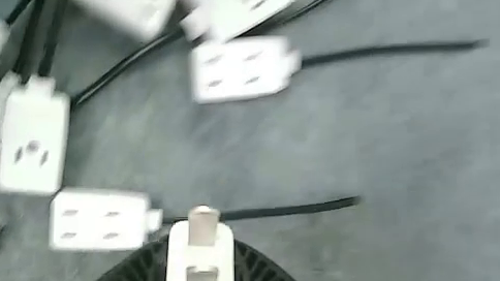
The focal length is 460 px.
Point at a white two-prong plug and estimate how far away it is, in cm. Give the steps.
Location: (200, 242)
Opposite edges: (166, 272), (233, 272)
Span in pixels = 233 - 166 = 67 px
Real span ≈ 1.7 cm
Depth = focal length · real span / span in pixels = 460 · 1.7 / 67 = 11.7 cm
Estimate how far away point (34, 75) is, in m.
0.247
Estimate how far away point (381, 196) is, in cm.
30.2
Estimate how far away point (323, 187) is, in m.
0.293
